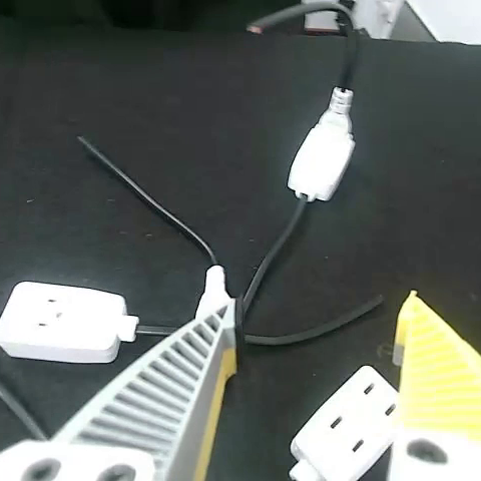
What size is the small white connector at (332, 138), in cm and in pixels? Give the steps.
Physical size: about 6.2 cm
Endpoints: (304, 195), (350, 103)
Size in pixels = sqrt((350 - 304)^2 + (195 - 103)^2) = 103 px
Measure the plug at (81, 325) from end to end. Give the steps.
Physical size: about 5.6 cm
Endpoints: (0, 316), (134, 331)
Size in pixels = sqrt((134 - 0)^2 + (331 - 316)^2) = 135 px
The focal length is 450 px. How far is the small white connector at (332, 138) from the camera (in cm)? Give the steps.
Distance = focal length * physical size / size in pixels = 450 * 6.2 / 103 = 27.1 cm
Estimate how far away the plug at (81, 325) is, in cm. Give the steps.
Distance = focal length * physical size / size in pixels = 450 * 5.6 / 135 = 18.7 cm
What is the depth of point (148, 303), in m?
0.232
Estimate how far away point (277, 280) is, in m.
0.251
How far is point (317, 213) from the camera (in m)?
0.284
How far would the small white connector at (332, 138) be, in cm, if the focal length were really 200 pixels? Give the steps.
Distance = focal length * physical size / size in pixels = 200 * 6.2 / 103 = 12.0 cm
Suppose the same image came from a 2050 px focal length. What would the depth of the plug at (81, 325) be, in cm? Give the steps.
Distance = focal length * physical size / size in pixels = 2050 * 5.6 / 135 = 85.0 cm
